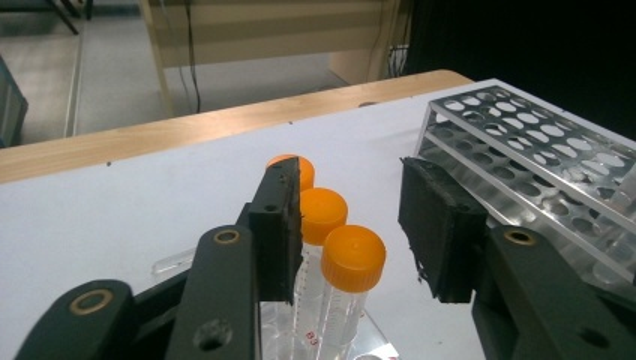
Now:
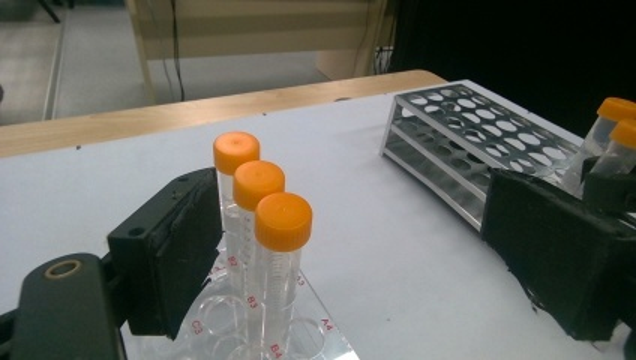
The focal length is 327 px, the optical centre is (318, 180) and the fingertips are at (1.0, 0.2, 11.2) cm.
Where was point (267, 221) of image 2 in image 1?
[336, 258]
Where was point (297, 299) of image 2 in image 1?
[356, 333]
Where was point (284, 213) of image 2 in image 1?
[355, 250]
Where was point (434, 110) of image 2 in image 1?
[468, 114]
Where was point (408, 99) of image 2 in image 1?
[444, 105]
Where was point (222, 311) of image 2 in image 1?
[277, 345]
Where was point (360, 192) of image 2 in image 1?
[396, 203]
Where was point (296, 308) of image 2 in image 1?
[355, 343]
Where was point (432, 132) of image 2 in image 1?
[469, 138]
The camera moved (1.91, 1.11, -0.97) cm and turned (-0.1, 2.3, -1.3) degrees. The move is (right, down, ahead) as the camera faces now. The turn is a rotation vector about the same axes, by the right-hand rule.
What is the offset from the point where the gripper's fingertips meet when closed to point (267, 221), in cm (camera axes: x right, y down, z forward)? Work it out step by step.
In image 1: (336, 258)
Lens distortion: small
Corrected for the turn = (336, 258) rotated by (0.1, -2.3, 1.3) degrees = (321, 258)
Shift in x = 321 − 267 = 54 px
Pixels from centre = 321 − 318 = 3 px
Depth = (focal length × move right − pixels from centre × move ahead) / shift = (327 × 1.91 − 3 × (-0.97)) / 54 = (624.57 − (-2.91)) / 54 = 627.48 / 54 = 11.6 cm
Right of the camera = (x − centre x) × depth / focal length = (267 − 318) × 11.6 / 327 = -1.8 cm
Down from the camera = (y − centre y) × depth / focal length = (221 − 180) × 11.6 / 327 = 1.5 cm
From the fingertips = (right, down, depth) − fingertips = (-1.8, 1.5, 11.6) − (1.0, 0.2, 11.2) = (-2.8, 1.3, 0.4) cm
Between the fingers? maybe
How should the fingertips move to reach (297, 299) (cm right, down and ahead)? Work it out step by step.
In image 1: (356, 333)
Lens distortion: small
Corrected for the turn = (356, 333) rotated by (0.1, -2.3, 1.3) degrees = (339, 332)
Shift in x = 339 − 297 = 42 px
Pixels from centre = 339 − 318 = 21 px
Depth = (focal length × move right − pixels from centre × move ahead) / shift = (327 × 1.91 − 21 × (-0.97)) / 42 = (624.57 − (-20.37)) / 42 = 644.94 / 42 = 15.4 cm
Right of the camera = (x − centre x) × depth / focal length = (297 − 318) × 15.4 / 327 = -1.0 cm
Down from the camera = (y − centre y) × depth / focal length = (299 − 180) × 15.4 / 327 = 5.6 cm
From the fingertips = (right, down, depth) − fingertips = (-1.0, 5.6, 15.4) − (1.0, 0.2, 11.2) = (-2.0, 5.4, 4.2) cm
Between the fingers? no
